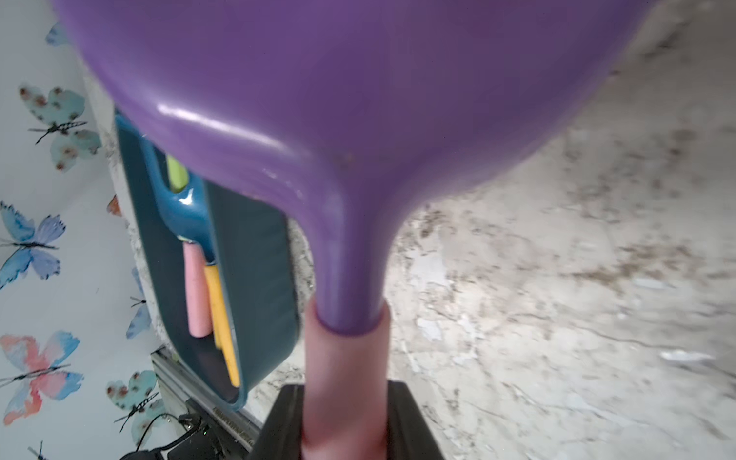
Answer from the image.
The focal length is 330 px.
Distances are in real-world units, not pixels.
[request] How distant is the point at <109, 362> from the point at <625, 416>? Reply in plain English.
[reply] The direct distance between the point at <625, 416> and the point at <109, 362> works out to 0.810 meters.
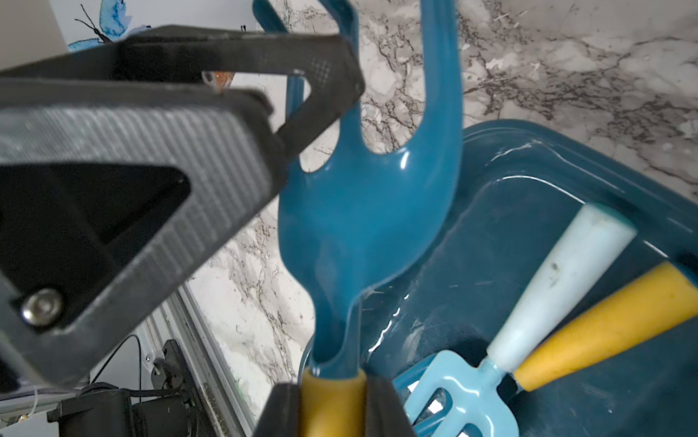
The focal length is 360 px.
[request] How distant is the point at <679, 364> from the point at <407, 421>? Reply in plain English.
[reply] The direct distance between the point at <407, 421> and the point at <679, 364> works out to 0.202 meters.
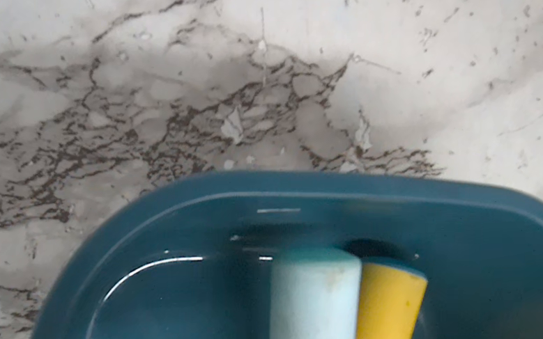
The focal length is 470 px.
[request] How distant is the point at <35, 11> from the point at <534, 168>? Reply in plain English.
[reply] The direct distance between the point at <534, 168> and the point at <35, 11> works out to 0.214 meters.
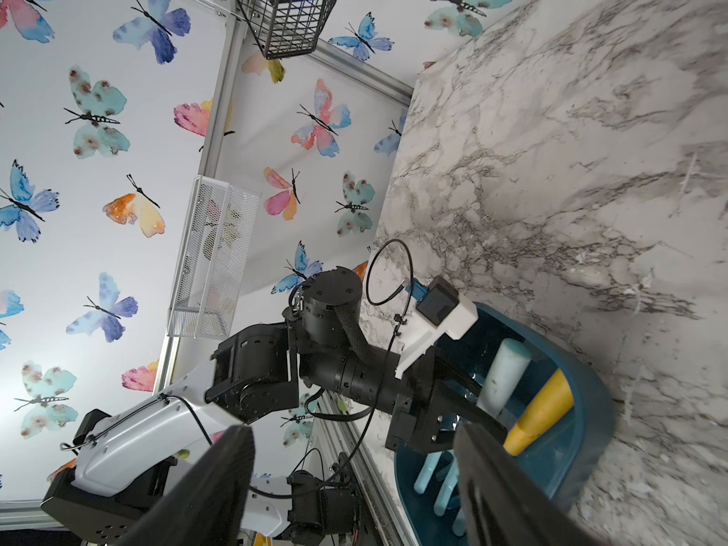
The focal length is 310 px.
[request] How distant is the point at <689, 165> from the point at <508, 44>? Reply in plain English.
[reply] The direct distance between the point at <508, 44> and the point at <689, 165> works out to 0.301 meters.
